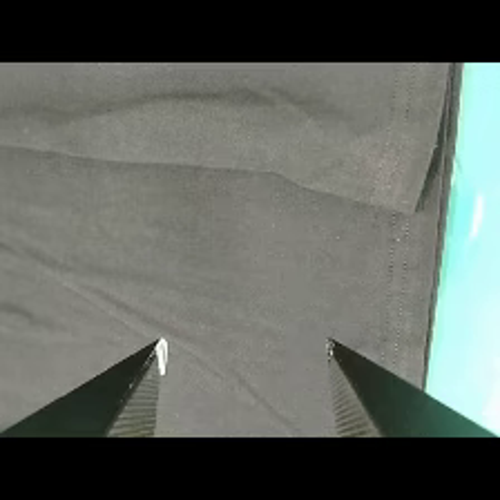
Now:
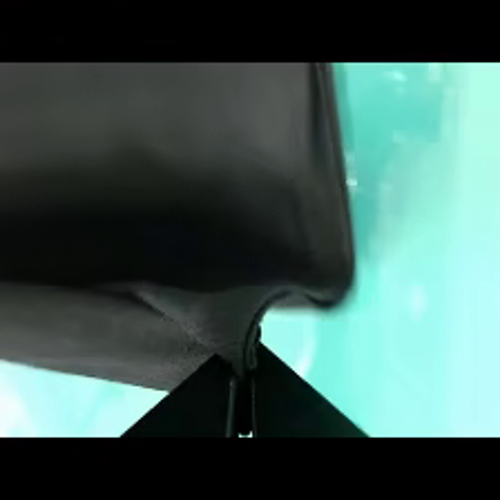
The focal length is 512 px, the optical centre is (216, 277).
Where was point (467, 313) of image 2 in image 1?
out of view
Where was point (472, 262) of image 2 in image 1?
out of view
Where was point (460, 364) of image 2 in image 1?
out of view
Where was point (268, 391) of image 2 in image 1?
on the gripper
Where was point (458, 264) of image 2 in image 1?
out of view
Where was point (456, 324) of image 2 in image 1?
out of view
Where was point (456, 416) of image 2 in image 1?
out of view
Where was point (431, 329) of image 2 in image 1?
out of view
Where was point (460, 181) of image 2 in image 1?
out of view
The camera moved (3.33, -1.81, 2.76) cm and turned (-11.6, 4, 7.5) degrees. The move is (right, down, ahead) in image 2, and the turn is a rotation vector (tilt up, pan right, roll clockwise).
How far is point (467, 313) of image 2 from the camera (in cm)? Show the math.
Same point in image 1: out of view, so can't triangulate
Estimated depth ~ 29.9 cm
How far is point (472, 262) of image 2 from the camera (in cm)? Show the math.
Same point in image 1: out of view, so can't triangulate
Estimated depth ~ 28.3 cm
